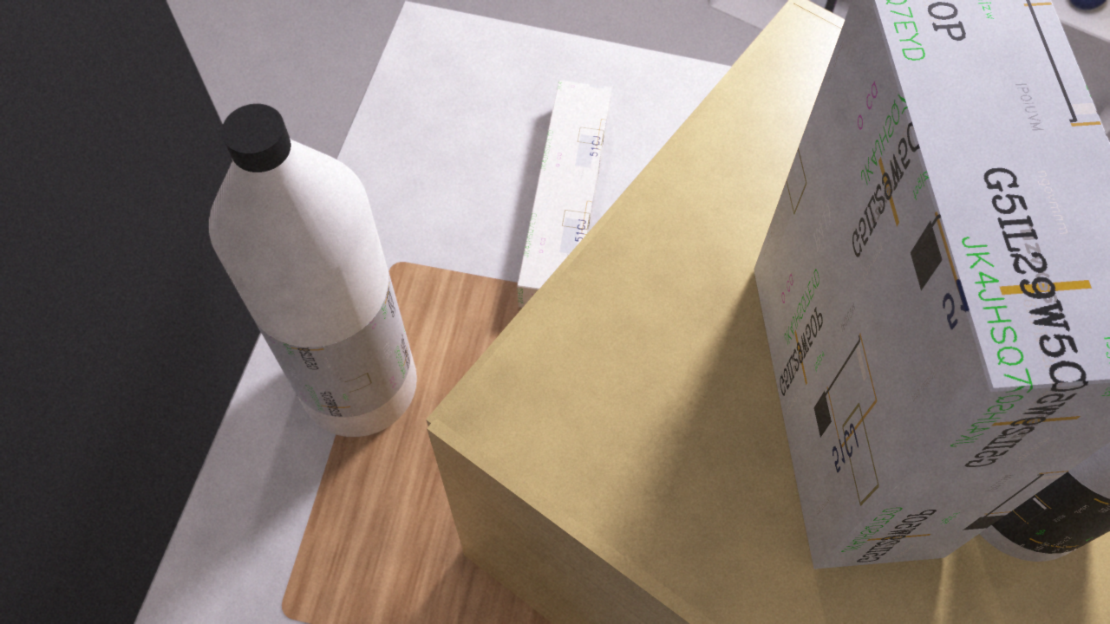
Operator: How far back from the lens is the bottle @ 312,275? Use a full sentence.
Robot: The distance from the camera to the bottle @ 312,275 is 54.5 cm.
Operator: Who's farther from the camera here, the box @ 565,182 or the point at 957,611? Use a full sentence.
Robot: Of the box @ 565,182 and the point at 957,611, the more distant from the viewpoint is the box @ 565,182.
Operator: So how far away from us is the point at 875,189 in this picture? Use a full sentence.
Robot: The z-distance from the camera to the point at 875,189 is 35.1 cm.
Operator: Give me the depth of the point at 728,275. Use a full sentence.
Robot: The estimated depth of the point at 728,275 from the camera is 53.1 cm.
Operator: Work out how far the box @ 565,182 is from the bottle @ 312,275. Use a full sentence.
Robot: Measured point to point, the box @ 565,182 and the bottle @ 312,275 are 31.3 cm apart.
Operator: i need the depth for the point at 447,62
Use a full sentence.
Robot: In camera coordinates, the point at 447,62 has a depth of 91.5 cm.
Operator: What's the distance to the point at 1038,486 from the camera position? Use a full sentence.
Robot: The distance between the camera and the point at 1038,486 comes out to 36.8 cm.
